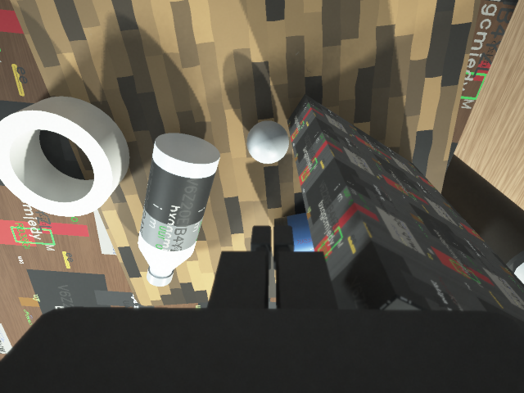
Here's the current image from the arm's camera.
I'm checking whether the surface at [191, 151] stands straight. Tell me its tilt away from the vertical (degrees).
Roughly 0 deg.
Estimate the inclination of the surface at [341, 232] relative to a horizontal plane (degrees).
Roughly 90 deg.
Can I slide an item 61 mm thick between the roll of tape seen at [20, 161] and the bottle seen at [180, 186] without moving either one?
Nope.
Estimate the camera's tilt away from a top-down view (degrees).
Roughly 31 deg.
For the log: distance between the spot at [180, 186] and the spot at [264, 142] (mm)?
Roughly 88 mm.
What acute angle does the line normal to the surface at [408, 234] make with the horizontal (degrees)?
Roughly 0 deg.
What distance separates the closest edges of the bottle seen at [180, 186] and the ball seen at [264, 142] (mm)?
Roughly 28 mm.
